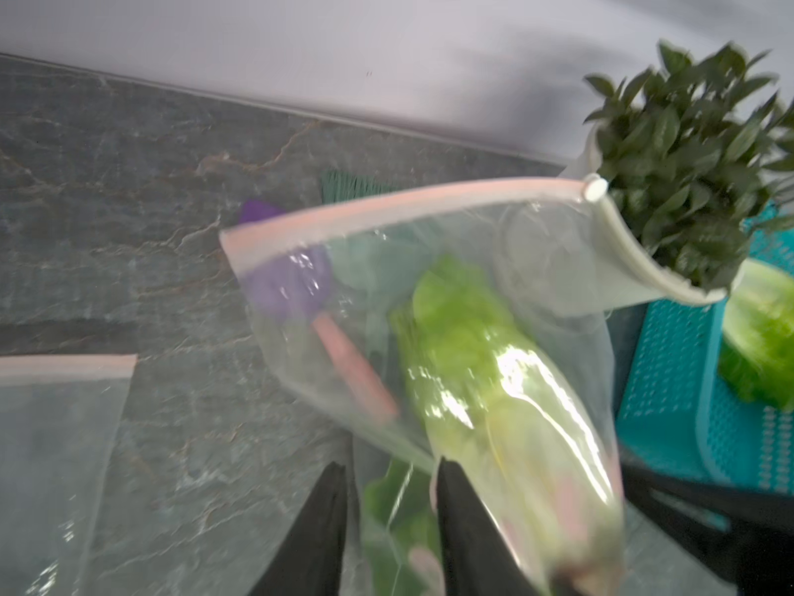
How big is the sideways gap from the hand to the white slider at (593, 187), and which way? Answer in a sentence. -> Lining my fingers up with the white slider at (593, 187) takes a sideways move of 146 mm to the right.
on the wrist cam picture how far up or down is the white slider at (593, 187) from where the fingers aim
Answer in a sentence. -> Measured in the wrist cam image, the white slider at (593, 187)'s vertical distance from the end effector's aim line is 44 mm up.
If the gripper moves 100 mm in the direction it points, is it still short of the white slider at (593, 187), or not? True or false? -> True
